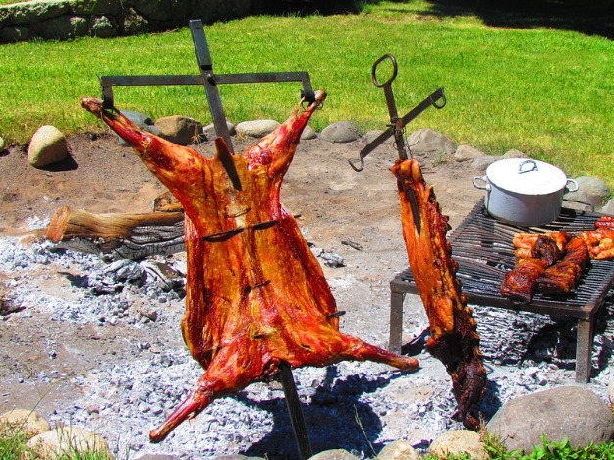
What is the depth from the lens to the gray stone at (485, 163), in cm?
838.3
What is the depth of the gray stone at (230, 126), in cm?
885.9
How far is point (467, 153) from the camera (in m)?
8.648
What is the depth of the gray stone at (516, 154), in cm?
843.4
